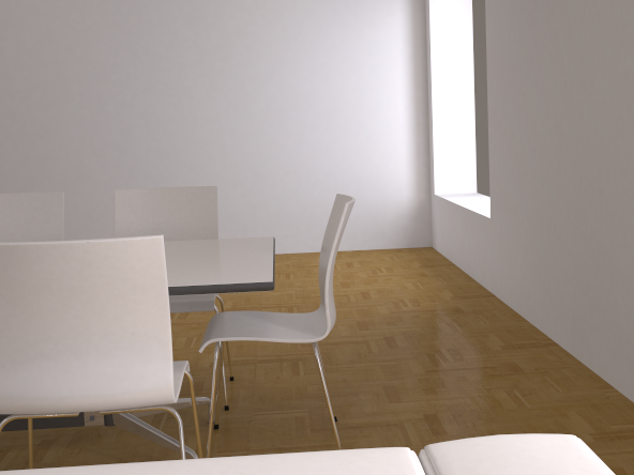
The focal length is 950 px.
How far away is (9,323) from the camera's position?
2571mm

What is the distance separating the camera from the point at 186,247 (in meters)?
3.89

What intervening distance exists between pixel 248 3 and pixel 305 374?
16.4ft

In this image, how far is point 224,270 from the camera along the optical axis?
3235 millimetres

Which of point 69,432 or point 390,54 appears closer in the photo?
point 69,432

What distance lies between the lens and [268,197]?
8934 mm

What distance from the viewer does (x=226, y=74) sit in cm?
879

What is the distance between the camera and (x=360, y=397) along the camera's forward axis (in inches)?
166

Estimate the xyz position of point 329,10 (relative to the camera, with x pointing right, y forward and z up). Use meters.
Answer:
(0.11, 8.75, 2.12)

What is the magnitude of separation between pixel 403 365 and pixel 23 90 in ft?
17.8

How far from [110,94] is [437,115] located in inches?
118

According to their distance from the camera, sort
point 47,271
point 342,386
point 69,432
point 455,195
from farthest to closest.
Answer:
1. point 455,195
2. point 342,386
3. point 69,432
4. point 47,271

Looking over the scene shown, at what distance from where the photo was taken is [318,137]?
29.2ft

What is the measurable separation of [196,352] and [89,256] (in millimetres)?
2781

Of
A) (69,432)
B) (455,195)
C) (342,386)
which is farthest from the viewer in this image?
(455,195)

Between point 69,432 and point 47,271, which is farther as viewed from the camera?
point 69,432

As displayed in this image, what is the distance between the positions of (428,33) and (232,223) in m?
2.54

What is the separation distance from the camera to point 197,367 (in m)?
4.88

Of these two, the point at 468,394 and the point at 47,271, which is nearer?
the point at 47,271

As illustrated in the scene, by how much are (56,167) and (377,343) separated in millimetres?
4682

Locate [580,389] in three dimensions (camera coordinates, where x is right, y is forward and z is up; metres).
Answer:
(1.16, 4.15, -0.67)

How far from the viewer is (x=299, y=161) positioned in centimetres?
891

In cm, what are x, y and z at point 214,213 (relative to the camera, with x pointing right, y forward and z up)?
(-48, 450, 11)
